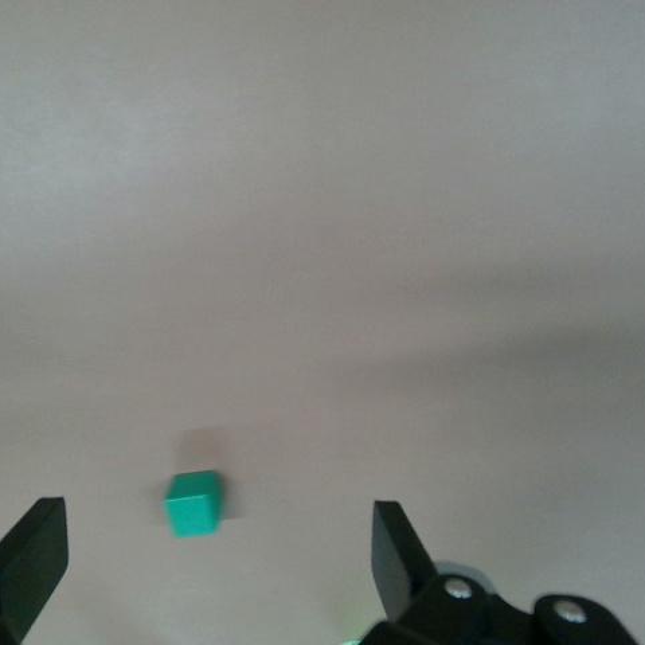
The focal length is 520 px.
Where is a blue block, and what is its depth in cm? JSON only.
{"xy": [192, 503], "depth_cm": 54.1}
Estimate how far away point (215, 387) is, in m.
0.56
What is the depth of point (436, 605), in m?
0.10
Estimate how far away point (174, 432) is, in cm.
58.4
